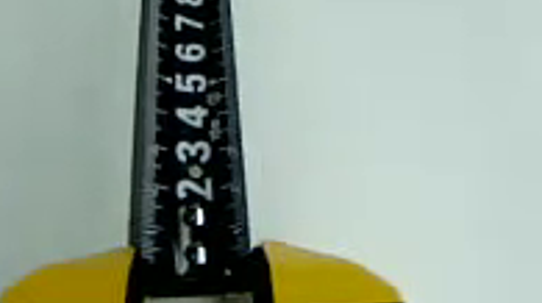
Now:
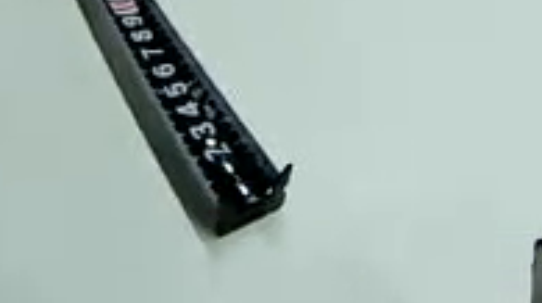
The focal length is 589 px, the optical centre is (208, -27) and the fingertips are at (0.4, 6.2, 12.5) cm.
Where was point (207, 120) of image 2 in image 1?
[206, 140]
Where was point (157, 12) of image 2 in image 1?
out of view
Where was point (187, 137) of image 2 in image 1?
[166, 154]
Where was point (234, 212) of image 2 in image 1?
[169, 280]
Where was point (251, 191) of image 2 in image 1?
[205, 260]
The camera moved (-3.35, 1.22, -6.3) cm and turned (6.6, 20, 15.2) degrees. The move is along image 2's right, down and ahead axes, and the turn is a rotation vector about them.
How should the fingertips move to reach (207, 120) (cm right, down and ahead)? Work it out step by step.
Same point in image 1: (206, 140)
Lens distortion: small
Without the rotation = (206, 140) rotated by (-6.6, -20, -15.2) degrees = (49, 250)
Parallax in x = 49 - 207 = -158 px
Pixels from centre = 49 - 208 = -159 px
Depth = (focal length * move right - pixels from centre * move ahead) / parallax = (589 * (-3.35) - (-159) * (-6.3)) / (-158) = (-1973.15 - 1001.7) / (-158) = -2974.85 / (-158) = 18.8 cm
Right of the camera = (x - centre x) * depth / focal length = (207 - 208) * 18.8 / 589 = 0.0 cm
Down from the camera = (y - centre y) * depth / focal length = (120 - (-27)) * 18.8 / 589 = 4.7 cm
From the fingertips = (right, down, depth) - fingertips = (0.0, 4.7, 18.8) - (0.4, 6.2, 12.5) = (-0.4, -1.5, 6.3) cm
Between the fingers? no
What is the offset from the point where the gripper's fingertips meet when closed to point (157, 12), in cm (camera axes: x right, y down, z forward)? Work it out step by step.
Same point in image 1: out of view, so can't triangulate
Depth: about 23.2 cm
Right of the camera = (x - centre x) * depth / focal length = (157 - 208) * 23.2 / 589 = -2.0 cm
Down from the camera = (y - centre y) * depth / focal length = (12 - (-27)) * 23.2 / 589 = 1.5 cm
From the fingertips = (right, down, depth) - fingertips = (-2.0, 1.5, 23.2) - (0.4, 6.2, 12.5) = (-2.4, -4.7, 10.7) cm
Between the fingers? no
